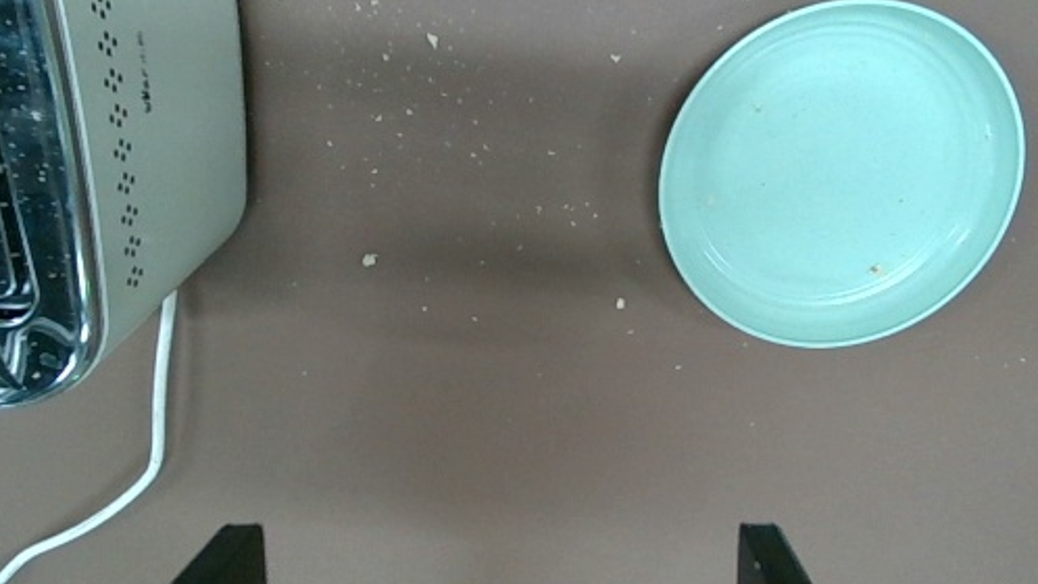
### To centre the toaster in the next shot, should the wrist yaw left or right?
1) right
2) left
2) left

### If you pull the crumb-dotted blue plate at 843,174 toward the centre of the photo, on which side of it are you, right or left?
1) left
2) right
1) left

